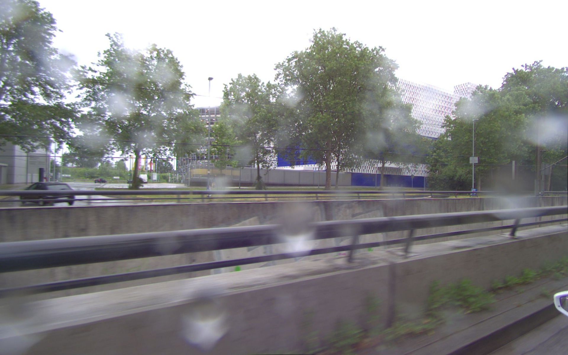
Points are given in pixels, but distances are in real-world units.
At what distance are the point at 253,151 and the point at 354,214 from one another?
90.6ft

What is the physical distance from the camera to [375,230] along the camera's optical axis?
13.9 meters

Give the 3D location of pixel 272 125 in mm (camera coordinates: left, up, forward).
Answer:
(1710, 6305, 35626)

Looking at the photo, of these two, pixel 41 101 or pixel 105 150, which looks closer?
pixel 105 150

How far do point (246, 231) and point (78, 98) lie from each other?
32148mm

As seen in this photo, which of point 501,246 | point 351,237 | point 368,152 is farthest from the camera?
point 368,152

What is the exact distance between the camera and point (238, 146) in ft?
127

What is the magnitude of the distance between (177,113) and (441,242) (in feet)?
95.0

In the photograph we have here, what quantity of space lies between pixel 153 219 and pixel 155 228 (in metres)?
0.29

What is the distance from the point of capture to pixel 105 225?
26.8 feet

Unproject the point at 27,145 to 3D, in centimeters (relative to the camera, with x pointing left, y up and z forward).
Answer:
(2821, 358, 3177)

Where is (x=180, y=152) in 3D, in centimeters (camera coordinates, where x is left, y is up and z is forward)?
(1403, 345, 3872)

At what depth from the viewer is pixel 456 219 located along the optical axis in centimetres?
1733

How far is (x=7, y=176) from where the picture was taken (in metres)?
36.6

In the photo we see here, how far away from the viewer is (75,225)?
7.83m

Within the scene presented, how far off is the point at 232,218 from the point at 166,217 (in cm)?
217

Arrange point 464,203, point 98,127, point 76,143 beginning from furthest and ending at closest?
point 98,127, point 76,143, point 464,203

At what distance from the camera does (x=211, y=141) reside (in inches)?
1182

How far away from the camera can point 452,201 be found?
56.3 feet

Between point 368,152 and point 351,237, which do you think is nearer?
point 351,237

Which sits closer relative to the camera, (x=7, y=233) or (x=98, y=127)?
(x=7, y=233)

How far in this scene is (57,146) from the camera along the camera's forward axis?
32.9 meters

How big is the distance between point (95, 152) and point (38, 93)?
1082 cm
